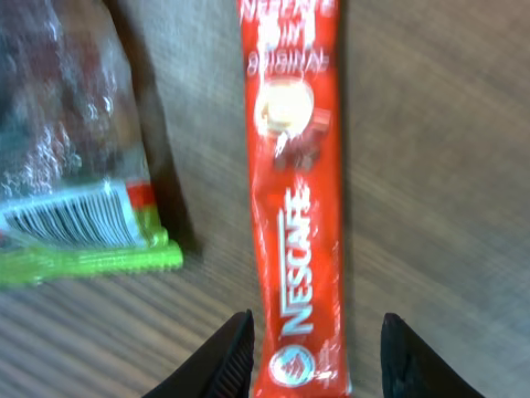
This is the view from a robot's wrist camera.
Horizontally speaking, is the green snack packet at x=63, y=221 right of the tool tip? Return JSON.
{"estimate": false}
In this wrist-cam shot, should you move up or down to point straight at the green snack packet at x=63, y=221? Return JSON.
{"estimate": "up"}
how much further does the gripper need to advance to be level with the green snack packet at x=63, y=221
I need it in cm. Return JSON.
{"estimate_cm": 2.0}
